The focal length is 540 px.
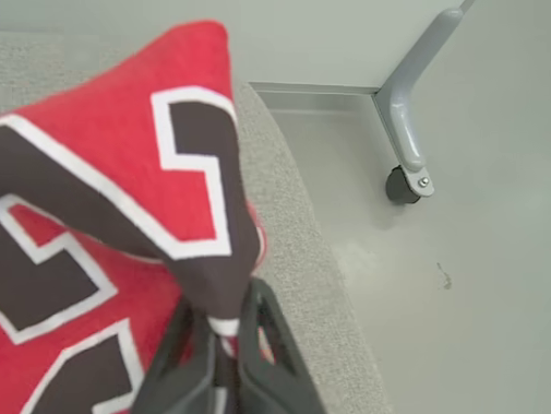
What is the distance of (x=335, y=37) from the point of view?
0.808m

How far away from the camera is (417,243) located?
764 millimetres

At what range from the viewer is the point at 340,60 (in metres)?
0.856

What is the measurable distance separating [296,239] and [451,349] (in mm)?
438

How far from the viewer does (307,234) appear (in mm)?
337

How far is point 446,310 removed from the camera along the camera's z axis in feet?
2.341

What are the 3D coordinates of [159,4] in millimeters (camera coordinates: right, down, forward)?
(-139, -243, 652)

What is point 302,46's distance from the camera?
0.802 meters

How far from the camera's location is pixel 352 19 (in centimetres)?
78.4

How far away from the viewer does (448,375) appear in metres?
0.664

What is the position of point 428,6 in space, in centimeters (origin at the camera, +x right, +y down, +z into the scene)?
(21.3, -28.2, 81.2)

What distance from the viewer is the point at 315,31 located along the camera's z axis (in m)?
0.783

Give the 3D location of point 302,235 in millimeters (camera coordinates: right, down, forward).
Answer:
(17, 18, 336)
